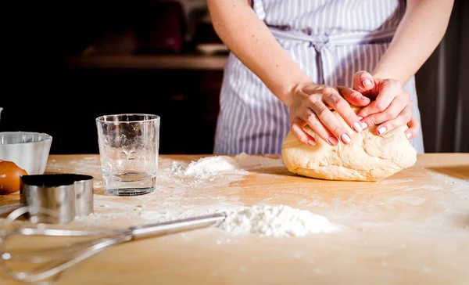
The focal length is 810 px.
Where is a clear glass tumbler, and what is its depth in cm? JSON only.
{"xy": [129, 153], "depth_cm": 97.6}
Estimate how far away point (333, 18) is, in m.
1.296
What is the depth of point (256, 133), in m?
1.341
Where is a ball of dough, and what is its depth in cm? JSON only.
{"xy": [352, 155], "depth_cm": 104.9}
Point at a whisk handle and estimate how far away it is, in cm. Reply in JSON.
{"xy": [176, 225], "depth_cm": 84.1}
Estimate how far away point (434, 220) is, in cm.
88.7
